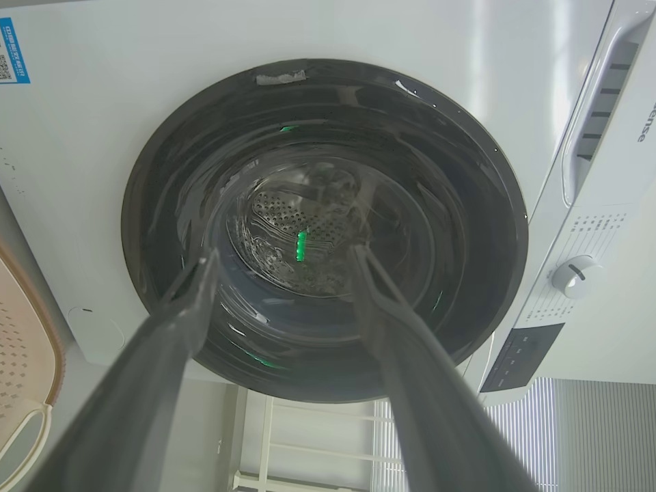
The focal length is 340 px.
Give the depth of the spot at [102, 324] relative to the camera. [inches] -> Approx. 22.3 inches.
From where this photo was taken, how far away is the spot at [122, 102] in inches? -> Approx. 14.7 inches.
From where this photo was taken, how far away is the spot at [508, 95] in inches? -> Approx. 13.7 inches.
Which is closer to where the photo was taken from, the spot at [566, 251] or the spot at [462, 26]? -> The spot at [462, 26].
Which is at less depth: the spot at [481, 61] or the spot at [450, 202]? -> The spot at [481, 61].
